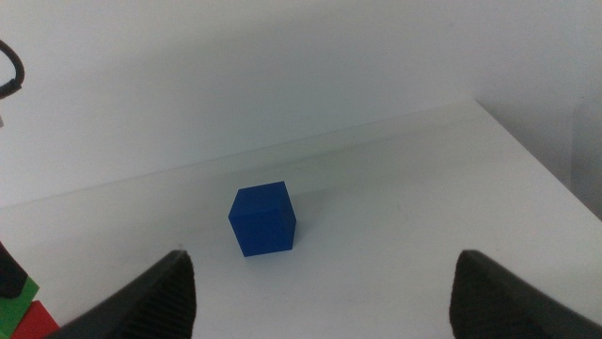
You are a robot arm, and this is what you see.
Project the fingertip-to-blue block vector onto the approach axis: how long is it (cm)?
Approximately 25.8 cm.
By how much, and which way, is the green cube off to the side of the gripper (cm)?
22.5 cm left.
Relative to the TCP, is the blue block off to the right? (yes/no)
No.
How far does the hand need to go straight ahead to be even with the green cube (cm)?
Approximately 16.5 cm.
